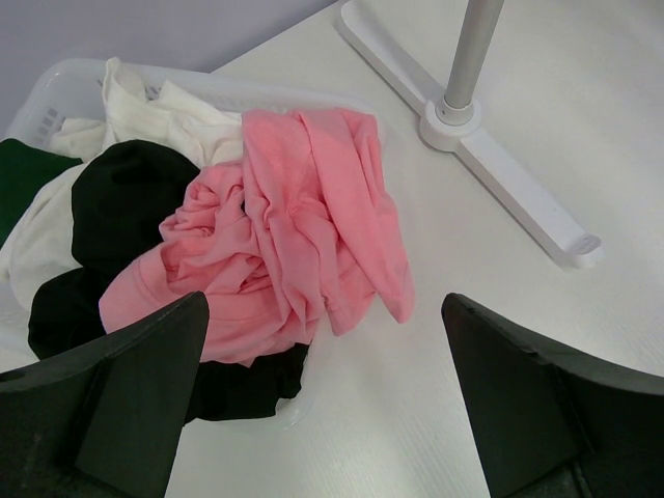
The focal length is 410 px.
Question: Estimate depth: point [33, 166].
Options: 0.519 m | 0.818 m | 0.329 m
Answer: 0.329 m

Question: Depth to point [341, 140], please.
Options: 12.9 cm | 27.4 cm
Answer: 27.4 cm

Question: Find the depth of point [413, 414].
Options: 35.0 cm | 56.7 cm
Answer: 35.0 cm

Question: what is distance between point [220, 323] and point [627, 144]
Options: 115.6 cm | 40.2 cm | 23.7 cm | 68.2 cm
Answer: 40.2 cm

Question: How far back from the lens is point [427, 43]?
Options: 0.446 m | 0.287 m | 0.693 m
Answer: 0.446 m

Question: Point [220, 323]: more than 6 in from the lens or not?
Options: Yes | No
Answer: Yes

